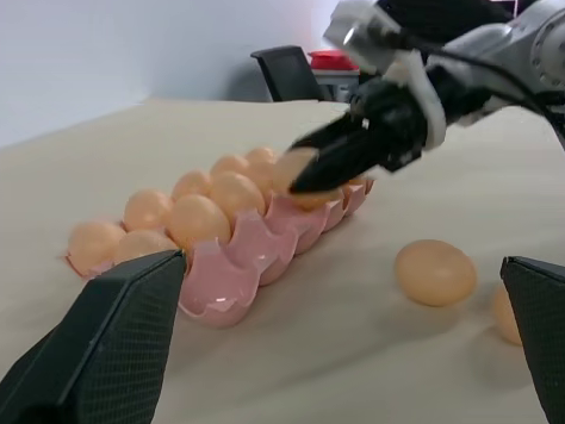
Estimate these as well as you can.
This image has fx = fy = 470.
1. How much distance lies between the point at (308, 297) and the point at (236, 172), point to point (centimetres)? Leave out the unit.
12.9
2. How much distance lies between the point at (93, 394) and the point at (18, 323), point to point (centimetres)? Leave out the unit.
27.6
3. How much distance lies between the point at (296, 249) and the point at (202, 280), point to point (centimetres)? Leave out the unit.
7.8
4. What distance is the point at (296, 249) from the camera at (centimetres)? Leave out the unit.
32.5
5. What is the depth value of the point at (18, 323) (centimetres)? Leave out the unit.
29.6
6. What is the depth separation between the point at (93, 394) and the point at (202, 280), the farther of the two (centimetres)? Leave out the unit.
21.0
